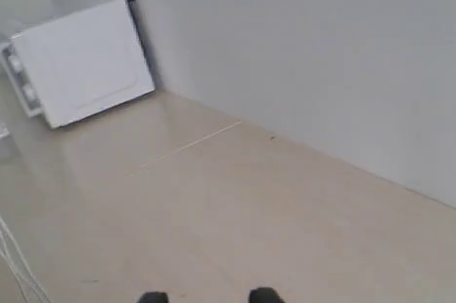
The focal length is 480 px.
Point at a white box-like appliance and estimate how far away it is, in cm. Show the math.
Position in the image: (80, 64)
Edges: (31, 82), (140, 44)
Size in the image = √((140 - 31)² + (82 - 44)²) = 115 px
Real size ≈ 29.7 cm
Distance from the camera = focal length × real size / size in the image = 480 × 29.7 / 115 = 124.0 cm
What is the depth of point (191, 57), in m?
1.088
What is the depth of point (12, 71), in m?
1.224
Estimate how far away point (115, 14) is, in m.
1.230
